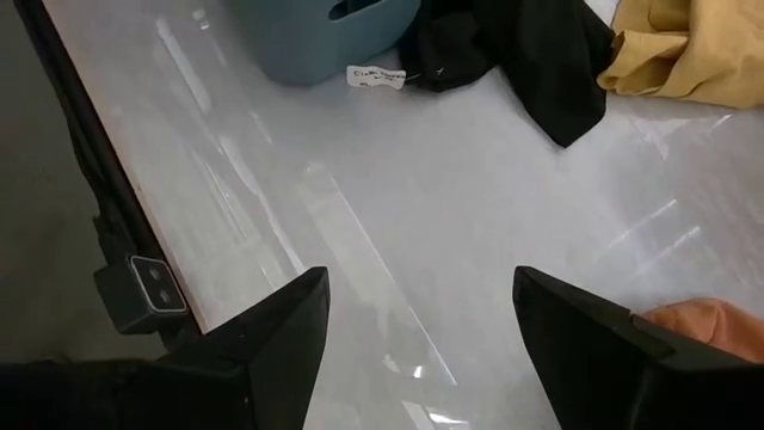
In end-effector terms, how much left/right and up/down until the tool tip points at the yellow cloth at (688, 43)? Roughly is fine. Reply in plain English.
Jog 25 centimeters right and 8 centimeters up.

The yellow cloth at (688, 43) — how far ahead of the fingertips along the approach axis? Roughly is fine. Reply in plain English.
It's 27 centimeters.

